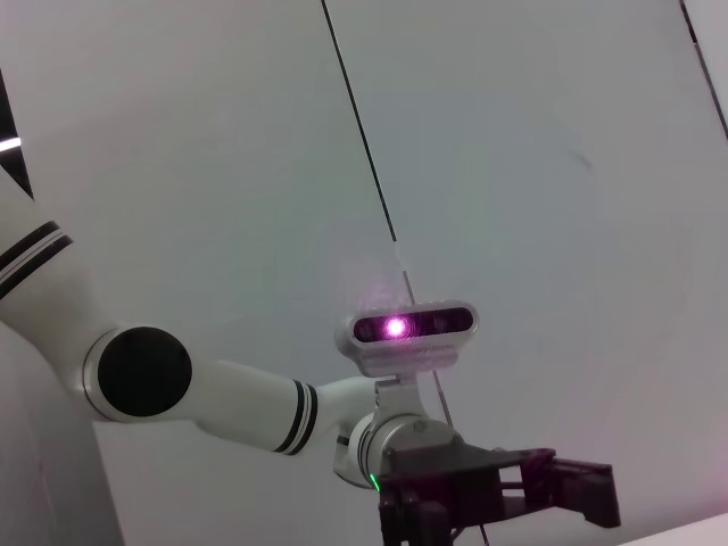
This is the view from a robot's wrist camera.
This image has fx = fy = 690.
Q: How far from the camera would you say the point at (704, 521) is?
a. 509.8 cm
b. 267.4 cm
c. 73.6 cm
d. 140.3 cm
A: c.
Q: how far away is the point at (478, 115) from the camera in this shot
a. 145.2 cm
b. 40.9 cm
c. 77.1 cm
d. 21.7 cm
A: c.
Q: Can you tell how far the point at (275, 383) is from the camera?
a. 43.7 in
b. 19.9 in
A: b.
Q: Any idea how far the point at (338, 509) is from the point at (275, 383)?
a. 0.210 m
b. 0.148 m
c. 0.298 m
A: c.
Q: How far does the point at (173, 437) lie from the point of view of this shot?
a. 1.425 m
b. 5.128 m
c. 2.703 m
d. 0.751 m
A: d.
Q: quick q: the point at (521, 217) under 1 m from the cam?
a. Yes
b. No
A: a.
